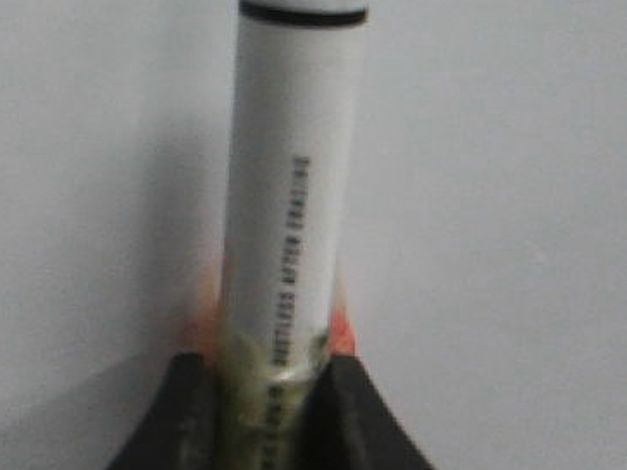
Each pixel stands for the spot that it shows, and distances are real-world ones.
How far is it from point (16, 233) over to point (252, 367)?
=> 35 mm.
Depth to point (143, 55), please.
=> 106 mm.
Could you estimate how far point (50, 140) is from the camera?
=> 105 mm.
